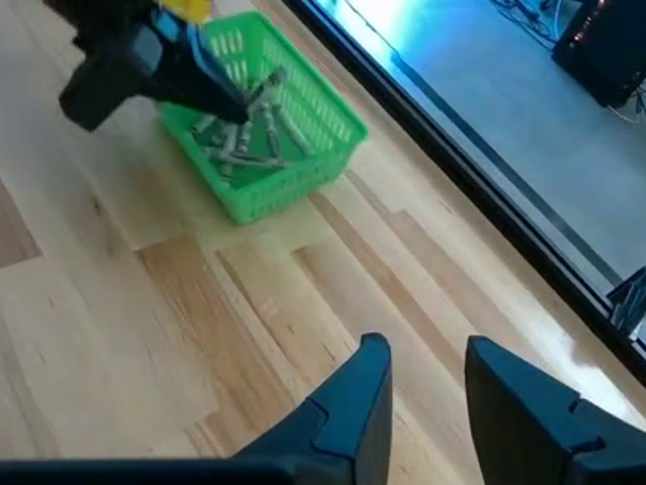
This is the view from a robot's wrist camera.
1. Q: fingertip offset to the green basket at (248,43) in gripper frame? I need it in cm. Round it. Write numbers in words.
left thirteen centimetres / up nine centimetres / forward thirty-four centimetres
